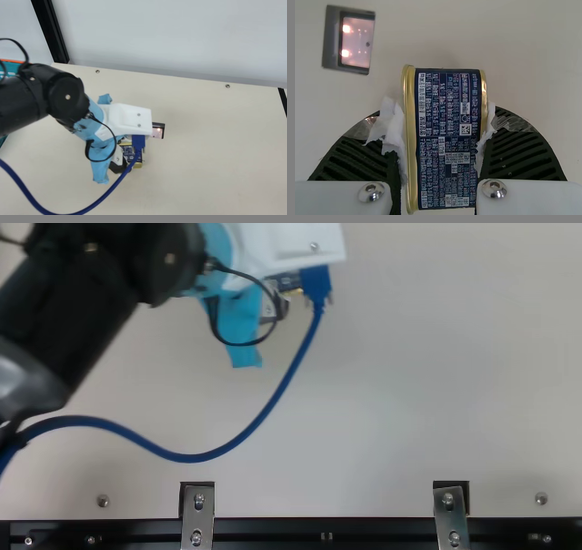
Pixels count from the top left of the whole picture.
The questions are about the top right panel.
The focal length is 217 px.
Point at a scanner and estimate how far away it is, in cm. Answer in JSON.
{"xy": [355, 41], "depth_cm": 21.7}
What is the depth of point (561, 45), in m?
0.21
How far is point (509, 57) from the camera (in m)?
0.21
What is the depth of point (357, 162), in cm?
8.7
